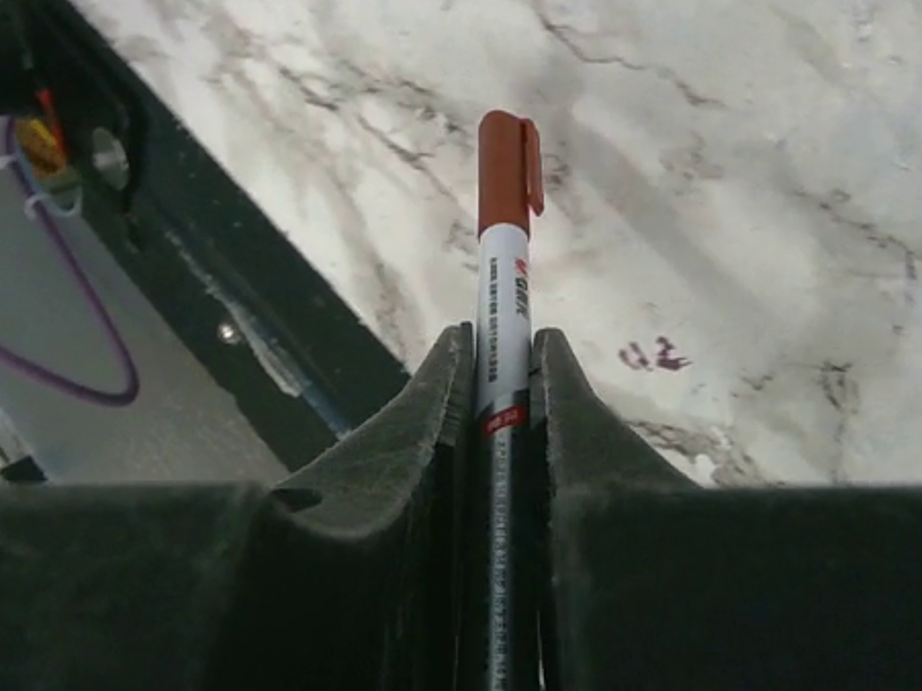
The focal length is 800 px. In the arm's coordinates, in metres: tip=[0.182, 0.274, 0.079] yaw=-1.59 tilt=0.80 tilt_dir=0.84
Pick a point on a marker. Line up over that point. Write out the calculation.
Marker: pixel (501, 653)
Spot straight below the gripper: (693, 236)
Offset right in the image ~ 0.039 m (as if seen from straight overhead; perspective puts the point's pixel left of the landing spot)
Offset up in the image ~ -0.007 m
Image right, in the arm's axes = (cos(yaw), sin(yaw)) = (cos(-1.59), sin(-1.59)) = (-0.019, -1.000)
Image up, in the arm's axes = (-sin(yaw), cos(yaw)) = (1.000, -0.019)
Move = offset right * image right + offset up * image up = 0.039 * (-0.019, -1.000) + (-0.007) * (1.000, -0.019) = (-0.008, -0.039) m
Goal = tip + move = (0.182, 0.274) + (-0.008, -0.039) = (0.174, 0.235) m
Distance to move = sqrt((-0.008)**2 + (-0.039)**2) = 0.040 m
Lined up already (within 0.02 m)? 0.040 >= 0.02, so no
